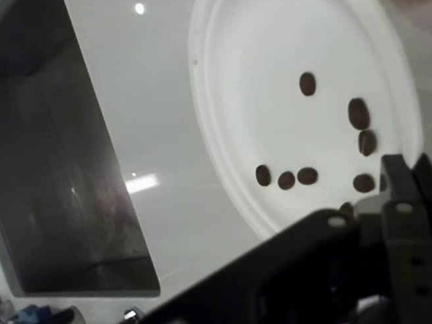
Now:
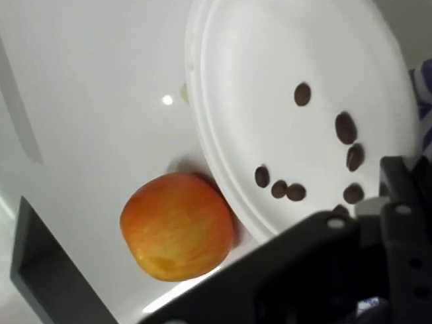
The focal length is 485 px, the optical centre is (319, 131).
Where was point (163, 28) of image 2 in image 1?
out of view
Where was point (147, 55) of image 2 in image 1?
out of view
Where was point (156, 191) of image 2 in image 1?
out of view
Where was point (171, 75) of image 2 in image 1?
out of view
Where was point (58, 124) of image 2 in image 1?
out of view
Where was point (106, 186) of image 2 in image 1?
out of view
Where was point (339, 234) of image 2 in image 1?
on the gripper
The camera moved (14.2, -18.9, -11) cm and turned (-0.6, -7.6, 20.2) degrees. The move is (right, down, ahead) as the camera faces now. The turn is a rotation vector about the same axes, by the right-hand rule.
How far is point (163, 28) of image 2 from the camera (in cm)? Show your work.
Match in image 1: out of view, so can't triangulate
Estimated depth: about 29.4 cm
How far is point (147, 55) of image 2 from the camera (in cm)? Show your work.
Match in image 1: out of view, so can't triangulate
Estimated depth: about 31.9 cm
